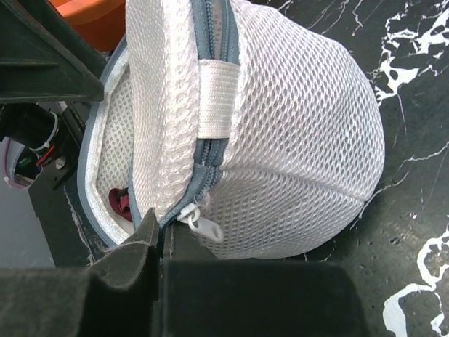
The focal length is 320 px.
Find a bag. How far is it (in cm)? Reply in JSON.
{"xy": [234, 132], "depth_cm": 11.3}
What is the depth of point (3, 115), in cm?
39.3
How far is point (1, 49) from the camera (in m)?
0.194
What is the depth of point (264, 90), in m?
0.119
